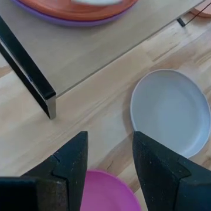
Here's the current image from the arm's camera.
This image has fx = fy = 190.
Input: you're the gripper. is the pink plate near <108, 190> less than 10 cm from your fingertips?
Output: no
